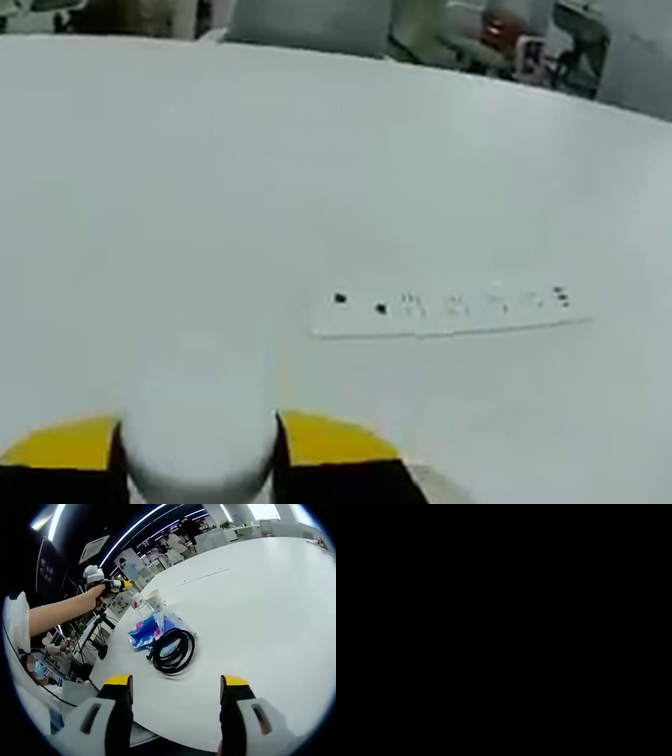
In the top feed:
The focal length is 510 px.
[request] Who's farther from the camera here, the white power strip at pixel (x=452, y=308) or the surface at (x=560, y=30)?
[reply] surface at (x=560, y=30)
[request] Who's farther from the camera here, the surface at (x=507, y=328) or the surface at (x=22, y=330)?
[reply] surface at (x=507, y=328)
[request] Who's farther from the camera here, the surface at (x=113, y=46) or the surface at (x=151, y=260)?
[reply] surface at (x=113, y=46)
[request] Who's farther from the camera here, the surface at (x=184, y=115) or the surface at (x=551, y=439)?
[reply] surface at (x=184, y=115)
